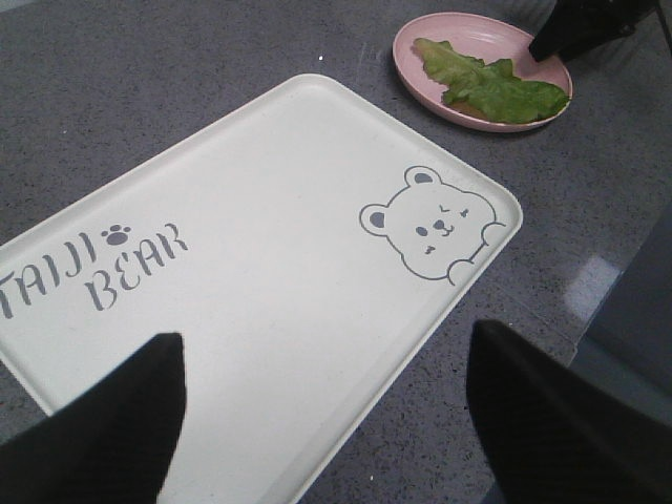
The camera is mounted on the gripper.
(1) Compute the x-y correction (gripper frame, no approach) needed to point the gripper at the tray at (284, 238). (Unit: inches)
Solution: left by 1.1 in and down by 3.5 in
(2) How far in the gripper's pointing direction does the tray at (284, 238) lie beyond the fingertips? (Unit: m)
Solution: 0.287 m
